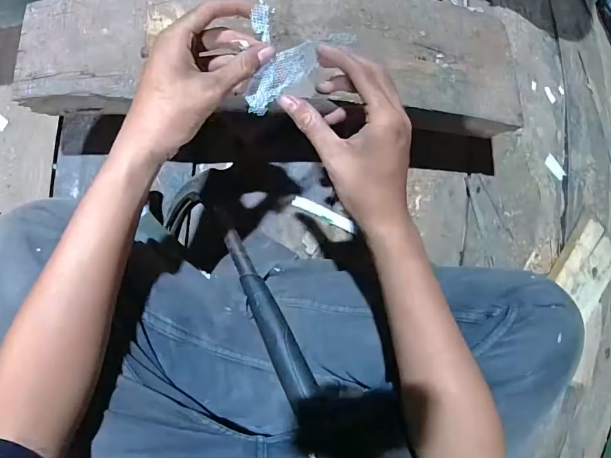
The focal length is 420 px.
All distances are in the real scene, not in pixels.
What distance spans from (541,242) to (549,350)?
0.317 m

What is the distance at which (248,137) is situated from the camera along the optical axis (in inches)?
20.48

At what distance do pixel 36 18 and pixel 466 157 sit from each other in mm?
576

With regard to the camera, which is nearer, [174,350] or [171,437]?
[171,437]

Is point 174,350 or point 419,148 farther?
point 419,148

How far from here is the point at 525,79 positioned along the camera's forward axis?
1.960 ft

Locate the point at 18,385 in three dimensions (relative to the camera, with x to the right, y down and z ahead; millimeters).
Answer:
(-182, 97, 209)

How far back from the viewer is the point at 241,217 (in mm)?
523

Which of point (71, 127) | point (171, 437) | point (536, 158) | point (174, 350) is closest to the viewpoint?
point (171, 437)

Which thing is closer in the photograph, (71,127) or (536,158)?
(71,127)

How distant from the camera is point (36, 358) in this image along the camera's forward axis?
21.7 centimetres

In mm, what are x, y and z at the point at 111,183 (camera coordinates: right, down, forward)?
(-126, -33, 255)

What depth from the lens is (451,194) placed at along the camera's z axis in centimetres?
56.8

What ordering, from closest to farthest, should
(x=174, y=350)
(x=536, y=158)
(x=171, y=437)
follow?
(x=171, y=437) < (x=174, y=350) < (x=536, y=158)

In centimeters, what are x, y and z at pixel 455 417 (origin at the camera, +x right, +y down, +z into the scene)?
(12.1, 13.7, 28.6)

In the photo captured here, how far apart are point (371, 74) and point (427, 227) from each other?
0.998 ft

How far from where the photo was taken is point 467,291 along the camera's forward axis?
1.256ft

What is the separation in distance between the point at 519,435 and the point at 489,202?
13.34 inches

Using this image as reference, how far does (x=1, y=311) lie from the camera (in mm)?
269

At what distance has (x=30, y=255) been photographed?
273 mm

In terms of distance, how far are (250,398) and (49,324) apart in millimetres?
232

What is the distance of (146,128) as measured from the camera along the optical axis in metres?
0.262

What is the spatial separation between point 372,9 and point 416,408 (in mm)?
395
